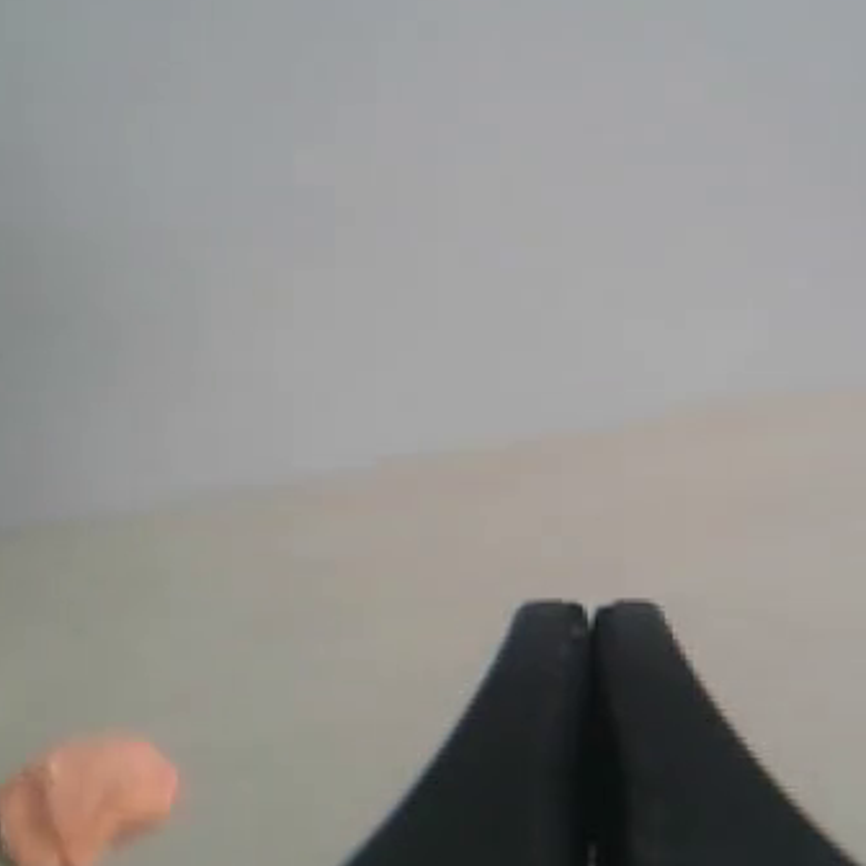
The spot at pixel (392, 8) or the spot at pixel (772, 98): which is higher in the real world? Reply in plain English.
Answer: Of the spot at pixel (392, 8) and the spot at pixel (772, 98), the spot at pixel (392, 8) is higher.
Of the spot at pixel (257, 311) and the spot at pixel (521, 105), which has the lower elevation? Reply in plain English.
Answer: The one that's lower is the spot at pixel (257, 311).
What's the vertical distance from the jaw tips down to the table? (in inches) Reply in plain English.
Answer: The tool tip's height over the table is 9.3 in.
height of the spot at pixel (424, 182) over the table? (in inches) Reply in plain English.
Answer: Relative to the table, the height of the spot at pixel (424, 182) is 6.3 in.
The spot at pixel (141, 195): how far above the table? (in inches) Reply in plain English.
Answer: The spot at pixel (141, 195) is 6.8 in above the table.
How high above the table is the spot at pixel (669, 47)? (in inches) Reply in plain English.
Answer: Relative to the table, the height of the spot at pixel (669, 47) is 8.4 in.
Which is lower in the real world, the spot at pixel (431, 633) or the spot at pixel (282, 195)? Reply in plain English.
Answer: Of the spot at pixel (431, 633) and the spot at pixel (282, 195), the spot at pixel (431, 633) is lower.
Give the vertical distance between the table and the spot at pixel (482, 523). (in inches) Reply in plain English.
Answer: Measured up from the table, the spot at pixel (482, 523) is at 0.0 in.
